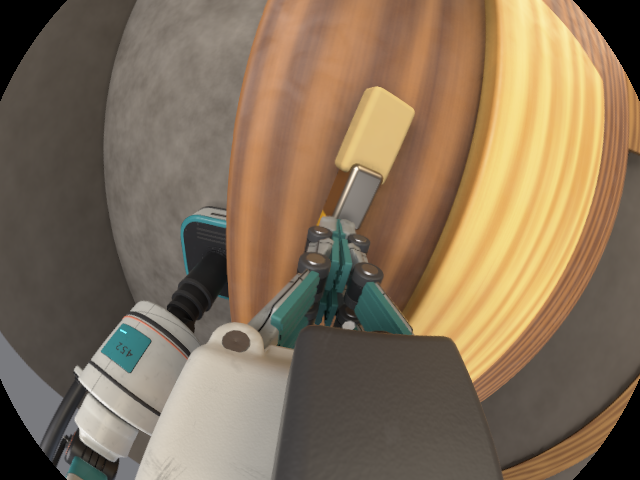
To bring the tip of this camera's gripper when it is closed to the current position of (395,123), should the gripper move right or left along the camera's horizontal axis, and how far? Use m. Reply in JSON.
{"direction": "right", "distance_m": 0.046}

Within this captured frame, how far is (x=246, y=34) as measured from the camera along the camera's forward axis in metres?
0.615

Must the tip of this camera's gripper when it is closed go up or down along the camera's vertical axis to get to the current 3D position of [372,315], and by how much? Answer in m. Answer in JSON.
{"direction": "down", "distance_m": 0.019}

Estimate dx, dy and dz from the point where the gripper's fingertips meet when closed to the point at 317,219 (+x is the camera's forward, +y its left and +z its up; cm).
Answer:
(4.2, 1.0, 3.1)

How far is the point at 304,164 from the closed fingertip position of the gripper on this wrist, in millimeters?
82

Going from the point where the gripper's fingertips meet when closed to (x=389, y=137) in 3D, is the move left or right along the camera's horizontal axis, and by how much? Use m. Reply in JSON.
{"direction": "right", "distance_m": 0.042}

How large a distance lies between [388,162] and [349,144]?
0.033 metres

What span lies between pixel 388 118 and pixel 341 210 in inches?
3.00

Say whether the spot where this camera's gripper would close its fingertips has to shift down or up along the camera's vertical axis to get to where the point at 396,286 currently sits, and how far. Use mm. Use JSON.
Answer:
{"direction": "down", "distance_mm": 40}

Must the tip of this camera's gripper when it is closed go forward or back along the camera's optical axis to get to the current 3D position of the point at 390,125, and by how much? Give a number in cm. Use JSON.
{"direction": "back", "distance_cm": 2.0}

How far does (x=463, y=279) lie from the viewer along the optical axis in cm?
17.7

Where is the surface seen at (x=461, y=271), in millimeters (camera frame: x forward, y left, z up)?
(173, -139, -31)

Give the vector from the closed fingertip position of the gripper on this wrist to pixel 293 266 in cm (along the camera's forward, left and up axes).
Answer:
(6.5, 3.5, -1.5)

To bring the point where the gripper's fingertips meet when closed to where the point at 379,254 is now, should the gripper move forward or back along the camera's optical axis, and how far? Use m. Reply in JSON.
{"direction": "forward", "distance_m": 0.054}

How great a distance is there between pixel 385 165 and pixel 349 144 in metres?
0.032

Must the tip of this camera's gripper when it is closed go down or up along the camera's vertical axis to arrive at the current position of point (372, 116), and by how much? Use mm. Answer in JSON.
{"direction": "up", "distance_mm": 96}

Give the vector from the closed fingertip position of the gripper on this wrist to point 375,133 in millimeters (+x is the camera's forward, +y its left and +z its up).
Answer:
(-19, -31, 86)

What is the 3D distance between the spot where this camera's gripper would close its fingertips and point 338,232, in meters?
0.024

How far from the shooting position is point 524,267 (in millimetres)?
168

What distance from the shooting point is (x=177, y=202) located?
3.318 feet
